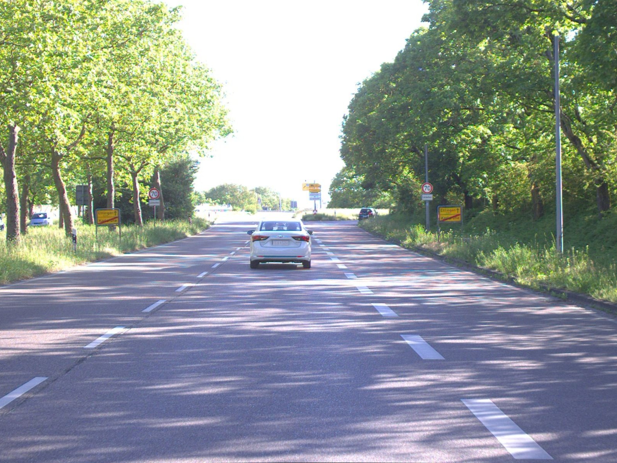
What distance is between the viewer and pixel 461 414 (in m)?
10.8

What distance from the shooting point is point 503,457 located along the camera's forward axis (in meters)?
8.92

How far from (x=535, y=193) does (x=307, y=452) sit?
47.0m

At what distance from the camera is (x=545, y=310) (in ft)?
75.4

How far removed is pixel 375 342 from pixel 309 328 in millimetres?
2149

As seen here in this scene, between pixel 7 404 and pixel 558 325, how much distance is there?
1087 cm

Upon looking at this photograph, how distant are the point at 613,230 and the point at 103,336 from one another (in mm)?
24302

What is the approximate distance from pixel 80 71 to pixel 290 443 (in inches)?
1213

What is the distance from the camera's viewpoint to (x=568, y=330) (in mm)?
19331

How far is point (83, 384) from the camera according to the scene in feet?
41.5

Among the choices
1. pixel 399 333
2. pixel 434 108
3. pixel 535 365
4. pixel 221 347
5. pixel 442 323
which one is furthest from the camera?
pixel 434 108

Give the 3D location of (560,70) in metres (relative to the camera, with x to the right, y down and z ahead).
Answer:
(7.35, -4.68, 38.55)

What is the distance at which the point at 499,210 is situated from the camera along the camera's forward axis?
6729cm

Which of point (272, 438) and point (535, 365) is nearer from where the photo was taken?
point (272, 438)

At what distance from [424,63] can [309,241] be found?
26.5m

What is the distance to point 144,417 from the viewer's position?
10539mm

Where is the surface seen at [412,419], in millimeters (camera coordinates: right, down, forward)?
(826, 1480, 10494)

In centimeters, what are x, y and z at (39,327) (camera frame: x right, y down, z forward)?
(-387, 137, 1902)

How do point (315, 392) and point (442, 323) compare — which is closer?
point (315, 392)

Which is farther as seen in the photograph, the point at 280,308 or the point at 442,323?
the point at 280,308

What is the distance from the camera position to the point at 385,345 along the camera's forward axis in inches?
658

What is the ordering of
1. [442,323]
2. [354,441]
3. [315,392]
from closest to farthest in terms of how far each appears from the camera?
[354,441], [315,392], [442,323]

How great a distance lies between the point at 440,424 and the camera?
397 inches
